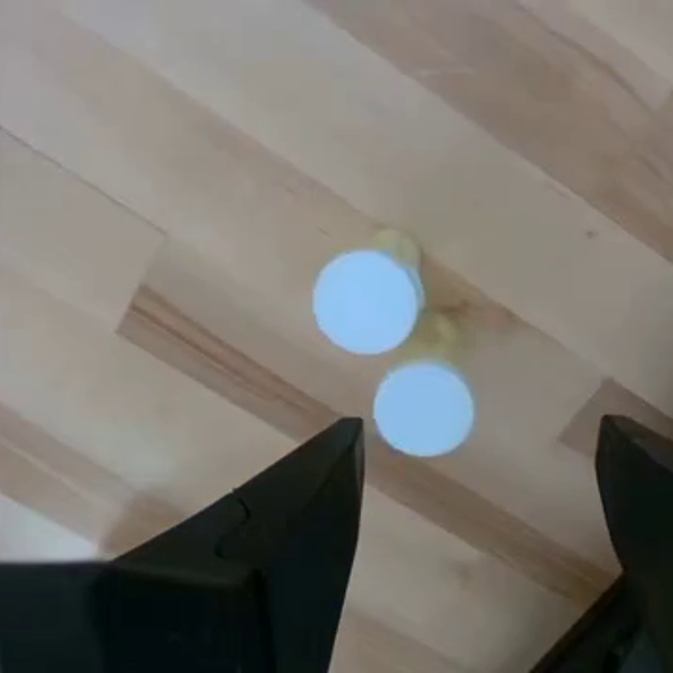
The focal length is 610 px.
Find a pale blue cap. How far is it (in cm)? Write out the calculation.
Position in the image: (369, 292)
Edges: (317, 277), (414, 326)
Size in the image = sqrt((414 - 317)^2 + (326 - 277)^2) = 109 px
Real size: about 2.6 cm
Distance from the camera = focal length * real size / size in the image = 610 * 2.6 / 109 = 14.6 cm
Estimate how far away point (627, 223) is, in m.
0.21
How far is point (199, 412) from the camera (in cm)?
23.2
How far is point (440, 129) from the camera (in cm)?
19.8
